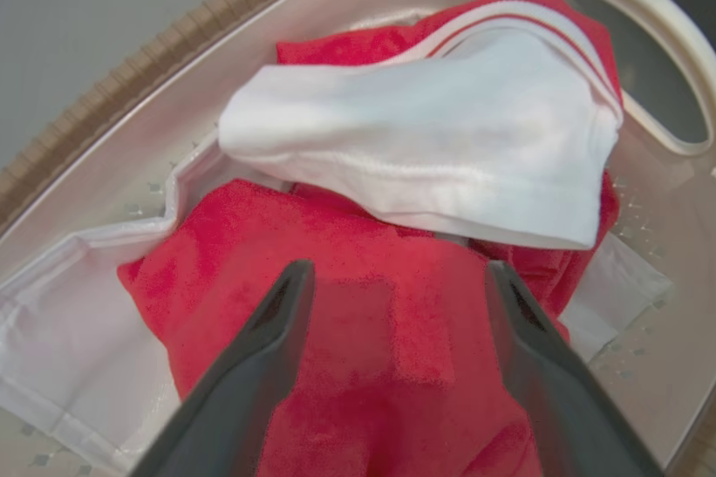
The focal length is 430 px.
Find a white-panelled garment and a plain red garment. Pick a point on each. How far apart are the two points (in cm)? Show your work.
White-panelled garment: pixel (440, 142), depth ≈ 13.8 cm
Plain red garment: pixel (395, 387), depth ≈ 13.7 cm
Gap in the image plane ≈ 8.0 cm
Depth gap = 13.8 − 13.7 = 0.1 cm
Distance = √(gap in the image plane² + depth gap²) = √(8.0² + 0.1²) = 8.0 cm
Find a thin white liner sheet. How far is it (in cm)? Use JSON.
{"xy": [48, 344], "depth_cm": 15.7}
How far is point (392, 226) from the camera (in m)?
0.156
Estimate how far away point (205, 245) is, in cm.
17.1
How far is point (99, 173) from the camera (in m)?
0.151
